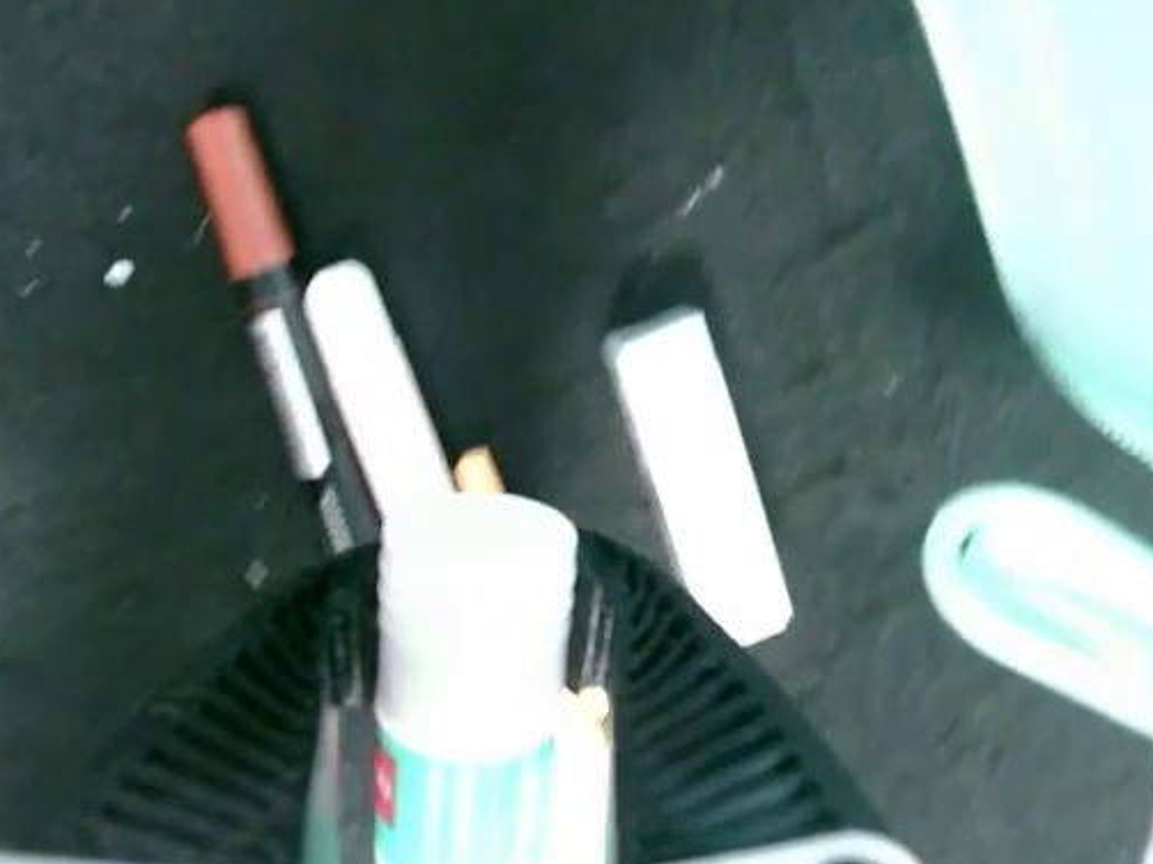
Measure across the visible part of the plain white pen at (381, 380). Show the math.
Real size ≈ 1.5 cm
Opposite edges: (337, 398), (412, 369)
Size in pixels = sqrt((412 - 337)^2 + (398 - 369)^2) = 80 px
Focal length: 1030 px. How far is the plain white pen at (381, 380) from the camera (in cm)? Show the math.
Distance from the camera = focal length * real size / size in pixels = 1030 * 1.5 / 80 = 19.3 cm
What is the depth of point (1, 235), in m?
0.185
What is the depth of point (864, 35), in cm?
20.1
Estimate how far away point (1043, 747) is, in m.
0.230
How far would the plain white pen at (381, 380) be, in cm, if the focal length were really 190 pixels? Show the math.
Distance from the camera = focal length * real size / size in pixels = 190 * 1.5 / 80 = 3.6 cm
